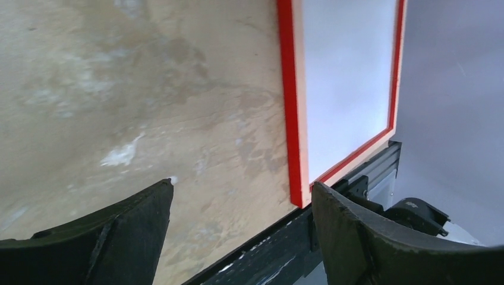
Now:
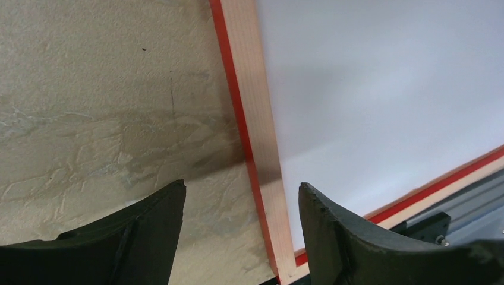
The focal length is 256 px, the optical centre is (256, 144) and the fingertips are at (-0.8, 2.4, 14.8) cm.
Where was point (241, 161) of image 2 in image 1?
[283, 122]
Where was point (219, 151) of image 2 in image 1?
[275, 114]
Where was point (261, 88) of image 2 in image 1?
[302, 78]
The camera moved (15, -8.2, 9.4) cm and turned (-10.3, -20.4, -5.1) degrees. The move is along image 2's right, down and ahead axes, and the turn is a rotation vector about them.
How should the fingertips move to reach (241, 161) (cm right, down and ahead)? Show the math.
Match in image 1: (283, 122)
Lens distortion: small
With the camera's turn undone = (283, 122) rotated by (10.3, 20.4, 5.1) degrees = (391, 76)
Parallax in x = 391 - 241 = 150 px
Pixels from centre = 391 - 256 = 135 px
Depth = (focal length * move right - pixels from centre * move ahead) / parallax = (256 * 15 - 135 * 9.4) / 150 = (3840 - 1269) / 150 = 2571 / 150 = 17.1 cm
Right of the camera = (x - centre x) * depth / focal length = (241 - 256) * 17.1 / 256 = -1.0 cm
Down from the camera = (y - centre y) * depth / focal length = (161 - 144) * 17.1 / 256 = 1.1 cm
From the fingertips = (right, down, depth) - fingertips = (-1.0, 1.1, 17.1) - (-0.8, 2.4, 14.8) = (-0.2, -1.3, 2.3) cm
Between the fingers? no
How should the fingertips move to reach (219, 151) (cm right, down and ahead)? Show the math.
Match in image 1: (275, 114)
Lens distortion: small
With the camera's turn undone = (275, 114) rotated by (10.3, 20.4, 5.1) degrees = (382, 66)
Parallax in x = 382 - 219 = 163 px
Pixels from centre = 382 - 256 = 126 px
Depth = (focal length * move right - pixels from centre * move ahead) / parallax = (256 * 15 - 126 * 9.4) / 163 = (3840 - 1184.4) / 163 = 2655.6 / 163 = 16.3 cm
Right of the camera = (x - centre x) * depth / focal length = (219 - 256) * 16.3 / 256 = -2.4 cm
Down from the camera = (y - centre y) * depth / focal length = (151 - 144) * 16.3 / 256 = 0.4 cm
From the fingertips = (right, down, depth) - fingertips = (-2.4, 0.4, 16.3) - (-0.8, 2.4, 14.8) = (-1.6, -2.0, 1.5) cm
Between the fingers? no
